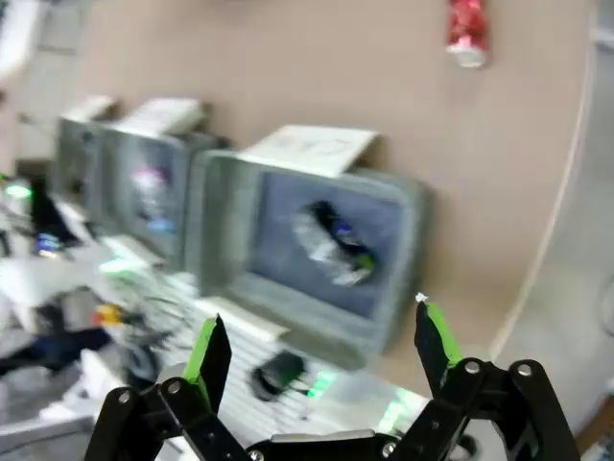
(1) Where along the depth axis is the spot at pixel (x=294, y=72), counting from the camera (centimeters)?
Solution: 42.0
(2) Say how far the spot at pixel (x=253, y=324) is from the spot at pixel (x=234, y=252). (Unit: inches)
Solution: 4.1
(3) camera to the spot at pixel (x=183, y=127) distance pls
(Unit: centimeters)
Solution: 45.2
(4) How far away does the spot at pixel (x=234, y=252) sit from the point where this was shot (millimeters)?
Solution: 472
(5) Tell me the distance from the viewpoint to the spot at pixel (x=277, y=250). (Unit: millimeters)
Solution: 451
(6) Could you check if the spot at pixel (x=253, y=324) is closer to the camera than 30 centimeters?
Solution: nope
